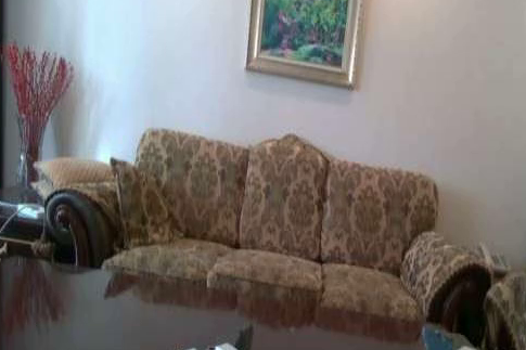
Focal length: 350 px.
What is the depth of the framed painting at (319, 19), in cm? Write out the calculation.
True size ≈ 80.0 cm
Opposite edges: (250, 14), (361, 23)
Size in pixels = √((361 - 250)² + (23 - 14)²) = 111 px
Depth = focal length · true size / size in pixels = 350 · 80.0 / 111 = 252.3 cm
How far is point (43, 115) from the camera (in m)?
2.493
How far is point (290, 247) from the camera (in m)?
2.317
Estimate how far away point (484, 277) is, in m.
1.736
